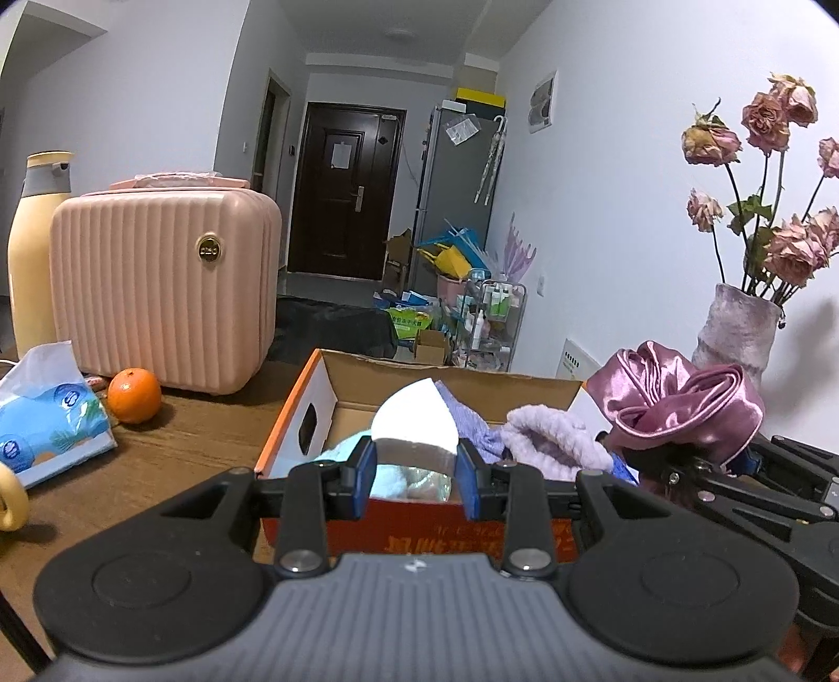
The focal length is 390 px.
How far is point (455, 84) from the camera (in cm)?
328.4
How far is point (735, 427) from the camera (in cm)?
11.7
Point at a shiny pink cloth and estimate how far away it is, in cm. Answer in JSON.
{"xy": [659, 382], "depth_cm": 17.7}
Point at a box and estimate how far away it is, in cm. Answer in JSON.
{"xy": [432, 344], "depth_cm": 229.5}
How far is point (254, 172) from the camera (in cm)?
314.3
